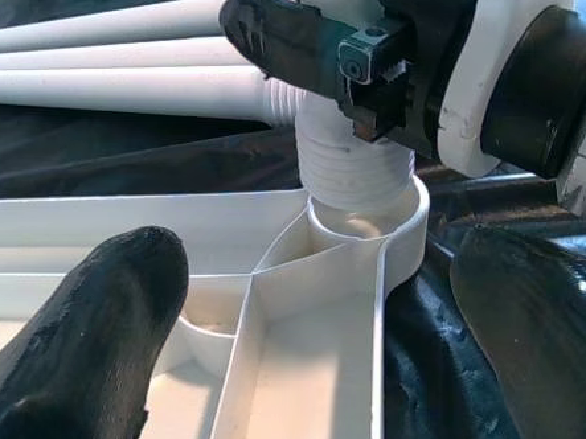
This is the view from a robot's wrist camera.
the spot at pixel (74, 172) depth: 324 mm
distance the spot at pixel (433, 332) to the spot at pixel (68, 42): 404 mm
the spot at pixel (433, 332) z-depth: 210 mm
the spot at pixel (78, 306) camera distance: 71 mm
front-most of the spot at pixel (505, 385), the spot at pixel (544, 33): The spot at pixel (505, 385)
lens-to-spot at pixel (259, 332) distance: 212 mm
